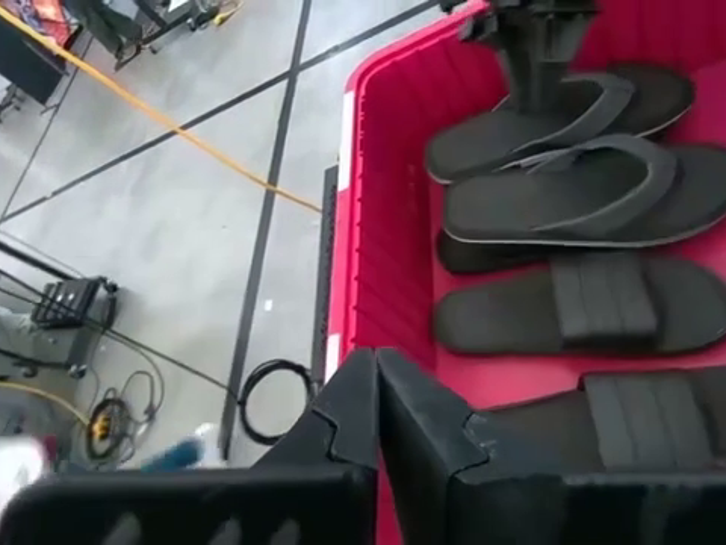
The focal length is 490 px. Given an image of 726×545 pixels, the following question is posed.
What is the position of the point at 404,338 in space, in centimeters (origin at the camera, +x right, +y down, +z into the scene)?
(4.3, 7.1, 53.2)

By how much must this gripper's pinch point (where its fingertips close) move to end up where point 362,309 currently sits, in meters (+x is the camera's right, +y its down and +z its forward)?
(-0.003, 0.015, 0.357)

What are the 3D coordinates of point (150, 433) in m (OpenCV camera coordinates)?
(-0.956, 0.724, 2.118)

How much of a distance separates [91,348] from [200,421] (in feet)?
3.678

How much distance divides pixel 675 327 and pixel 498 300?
0.169 metres

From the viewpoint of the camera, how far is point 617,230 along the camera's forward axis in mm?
515

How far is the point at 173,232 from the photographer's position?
9.301ft

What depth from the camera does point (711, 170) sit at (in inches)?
19.61

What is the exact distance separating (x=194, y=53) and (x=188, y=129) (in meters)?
1.007

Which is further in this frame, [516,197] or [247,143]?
[247,143]

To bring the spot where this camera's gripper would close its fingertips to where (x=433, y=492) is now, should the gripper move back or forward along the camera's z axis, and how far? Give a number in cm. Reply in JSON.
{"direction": "back", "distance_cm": 4.3}

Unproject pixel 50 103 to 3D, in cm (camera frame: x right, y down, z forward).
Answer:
(-372.2, -201.3, 554.3)

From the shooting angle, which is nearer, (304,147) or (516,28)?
(516,28)

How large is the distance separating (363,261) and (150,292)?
97.69 inches

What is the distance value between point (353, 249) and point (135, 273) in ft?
8.890

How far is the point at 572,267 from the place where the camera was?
1.682 ft

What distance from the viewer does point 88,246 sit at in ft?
10.943

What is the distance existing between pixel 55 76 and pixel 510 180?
22.140ft

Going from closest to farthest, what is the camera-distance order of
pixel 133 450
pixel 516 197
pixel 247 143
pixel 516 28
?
pixel 516 28, pixel 516 197, pixel 133 450, pixel 247 143

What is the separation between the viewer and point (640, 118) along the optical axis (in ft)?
1.793

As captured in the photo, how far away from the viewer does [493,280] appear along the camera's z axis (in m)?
0.587

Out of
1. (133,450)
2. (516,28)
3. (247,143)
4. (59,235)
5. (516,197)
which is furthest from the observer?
(59,235)

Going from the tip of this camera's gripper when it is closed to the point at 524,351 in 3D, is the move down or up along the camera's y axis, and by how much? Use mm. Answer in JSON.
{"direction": "down", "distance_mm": 66}

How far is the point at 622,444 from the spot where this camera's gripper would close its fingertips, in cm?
38.8

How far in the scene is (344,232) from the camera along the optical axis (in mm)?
499

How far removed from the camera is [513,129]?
1.894ft

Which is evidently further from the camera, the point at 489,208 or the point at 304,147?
the point at 304,147
